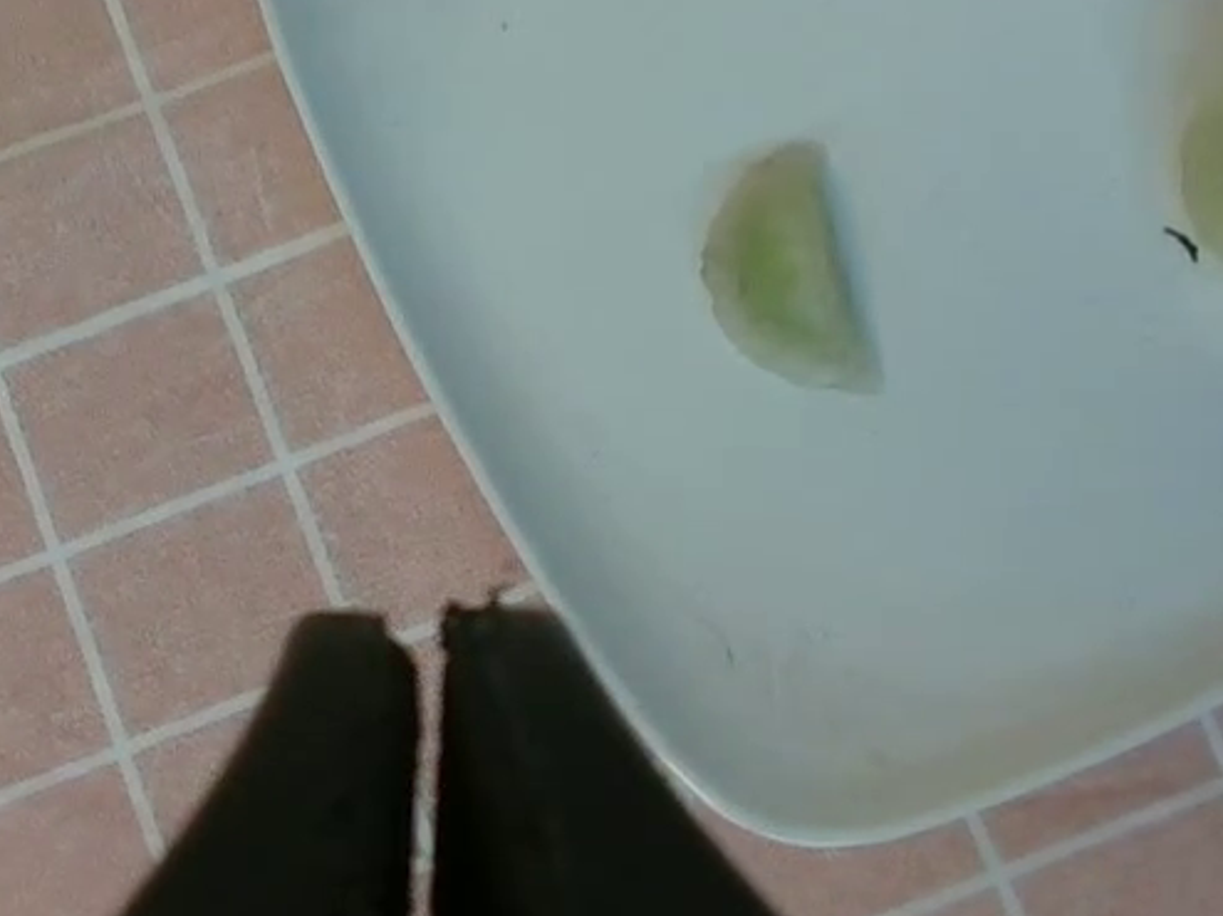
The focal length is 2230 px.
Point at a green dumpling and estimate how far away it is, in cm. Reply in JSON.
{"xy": [778, 293], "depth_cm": 42.8}
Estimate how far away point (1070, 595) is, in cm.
41.7
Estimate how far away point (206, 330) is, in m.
0.439
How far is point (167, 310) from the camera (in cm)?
44.0
